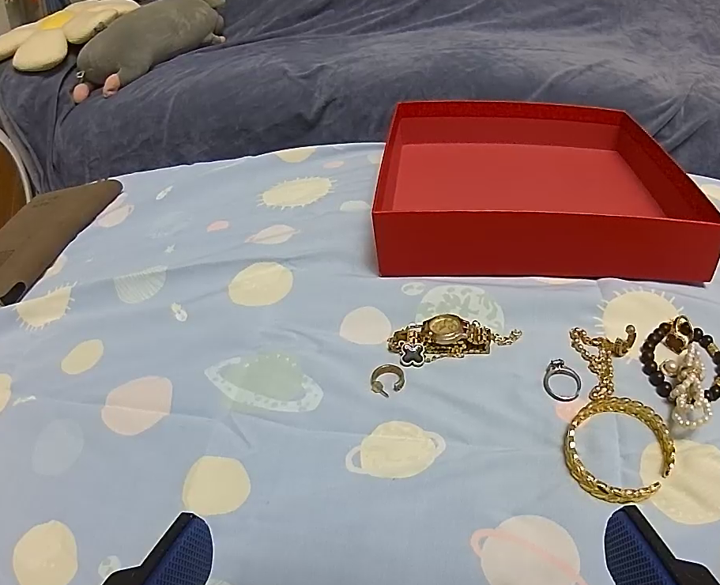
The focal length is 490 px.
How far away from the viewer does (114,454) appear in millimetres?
235

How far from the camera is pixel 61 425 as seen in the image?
255 millimetres

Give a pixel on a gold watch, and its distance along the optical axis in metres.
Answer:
[446, 333], 0.265 metres

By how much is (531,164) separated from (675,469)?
0.332 m

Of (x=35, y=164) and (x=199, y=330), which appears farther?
(x=35, y=164)

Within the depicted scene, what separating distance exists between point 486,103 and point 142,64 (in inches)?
37.60

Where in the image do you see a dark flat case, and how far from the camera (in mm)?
[31, 246], 424 mm

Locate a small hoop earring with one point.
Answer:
(388, 378)

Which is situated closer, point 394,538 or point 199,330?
point 394,538

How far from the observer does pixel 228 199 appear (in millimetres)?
451

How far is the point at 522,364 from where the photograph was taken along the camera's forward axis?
25.5cm

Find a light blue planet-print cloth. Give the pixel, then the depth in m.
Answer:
[173, 451], 0.233 m

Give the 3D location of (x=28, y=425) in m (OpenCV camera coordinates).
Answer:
(-0.220, 0.074, 0.258)

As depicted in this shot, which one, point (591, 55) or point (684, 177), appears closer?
point (684, 177)

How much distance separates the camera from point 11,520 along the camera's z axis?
0.669 ft

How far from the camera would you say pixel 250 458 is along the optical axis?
0.225 m

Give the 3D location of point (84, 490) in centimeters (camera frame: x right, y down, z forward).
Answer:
(-15.1, 9.7, 21.8)

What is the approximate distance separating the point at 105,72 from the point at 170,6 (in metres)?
0.254

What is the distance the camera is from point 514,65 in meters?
0.822

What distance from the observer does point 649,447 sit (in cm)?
20.2

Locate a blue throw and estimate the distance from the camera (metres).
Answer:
(450, 24), 1.061 metres

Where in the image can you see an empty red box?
(548, 242)

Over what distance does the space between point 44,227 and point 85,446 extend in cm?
32.4
